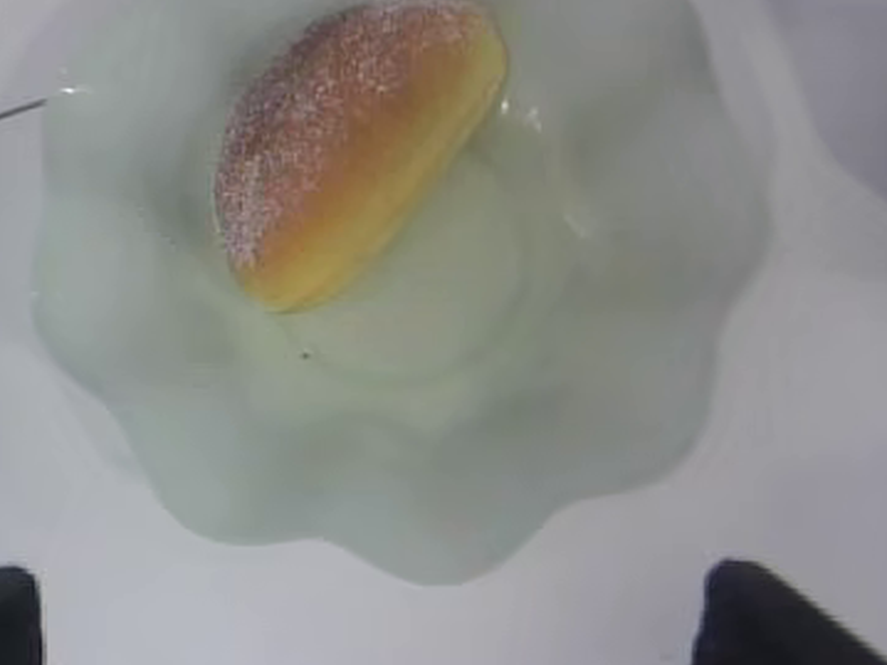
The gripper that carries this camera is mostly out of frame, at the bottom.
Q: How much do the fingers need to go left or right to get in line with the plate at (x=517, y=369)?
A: Best guess: 5 centimeters right.
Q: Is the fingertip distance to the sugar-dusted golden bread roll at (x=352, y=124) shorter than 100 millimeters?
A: no
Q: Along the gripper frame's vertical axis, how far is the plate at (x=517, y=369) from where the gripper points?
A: Move the gripper 8 centimeters down.
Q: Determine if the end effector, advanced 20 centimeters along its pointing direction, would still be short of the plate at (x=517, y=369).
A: yes
